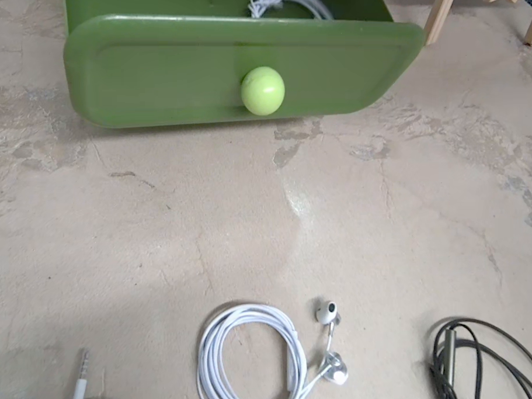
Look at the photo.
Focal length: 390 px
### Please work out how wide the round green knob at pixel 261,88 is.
0.9 in.

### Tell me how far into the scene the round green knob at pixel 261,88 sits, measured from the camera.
8.0 in.

